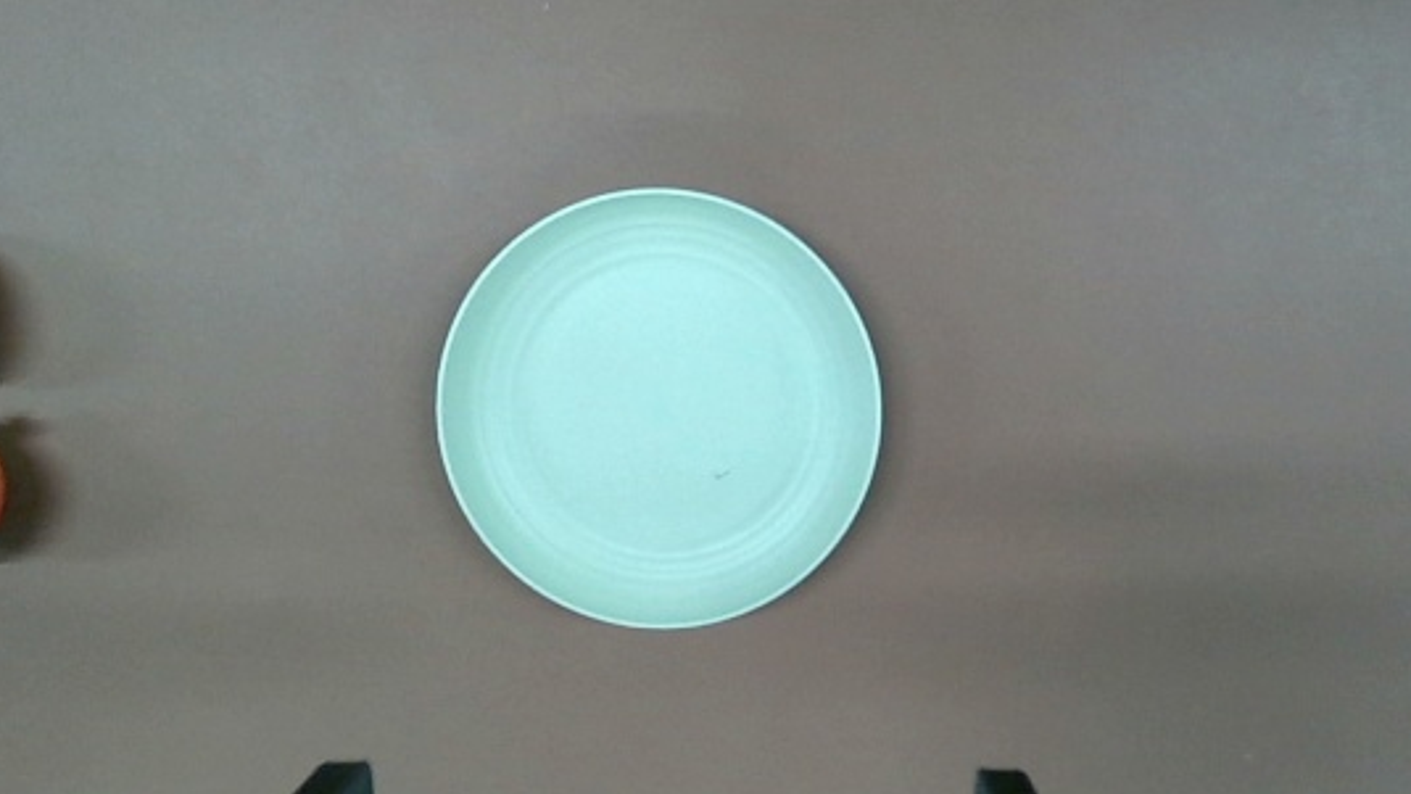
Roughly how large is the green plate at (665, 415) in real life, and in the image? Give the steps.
Actual size ≈ 22.6 cm
Edges: (439, 408), (879, 408)
Size in pixels = 879 − 439 = 440 px
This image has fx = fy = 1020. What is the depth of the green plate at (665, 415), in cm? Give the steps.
Depth = focal length × actual size / size in pixels = 1020 × 22.6 / 440 = 52.4 cm
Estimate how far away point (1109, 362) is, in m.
0.536
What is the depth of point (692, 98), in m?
0.522
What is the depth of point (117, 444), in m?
0.547
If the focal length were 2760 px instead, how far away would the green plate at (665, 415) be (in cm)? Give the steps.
Depth = focal length × actual size / size in pixels = 2760 × 22.6 / 440 = 141.8 cm
